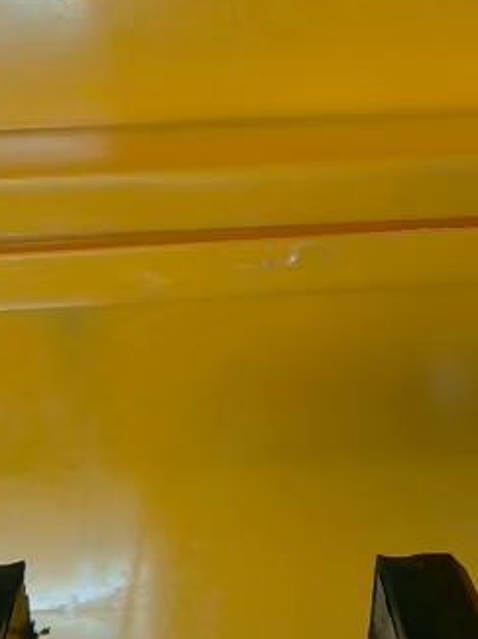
In this image, the depth of the spot at x=418, y=547 is roughly 294 mm.
The spot at x=406, y=160 is at a depth of 182 mm.
The spot at x=274, y=215 is at a depth of 185 mm.
The spot at x=282, y=313 sits deeper in the scene than the spot at x=396, y=256, by 71 mm.
Relative to the camera, the spot at x=229, y=409 sits at a depth of 272 mm.
The spot at x=396, y=256 lies at a distance from the spot at x=274, y=215 of about 32 mm.
As the crow flies, the spot at x=229, y=409 to the spot at x=418, y=547 is 88 mm.
